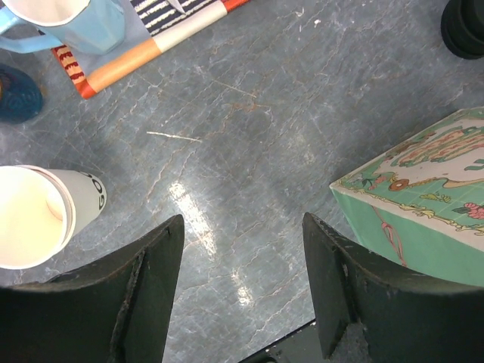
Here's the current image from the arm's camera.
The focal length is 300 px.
> How far forward must the end effector still travel before its fingertips draw level with the light blue mug (cm)?
20.0 cm
> fingertips to the paper cup at (34,227) under 11 cm? (Y/N)
N
> Sideways, where's the light blue mug compared to the fingertips (cm)?
Left by 14.2 cm
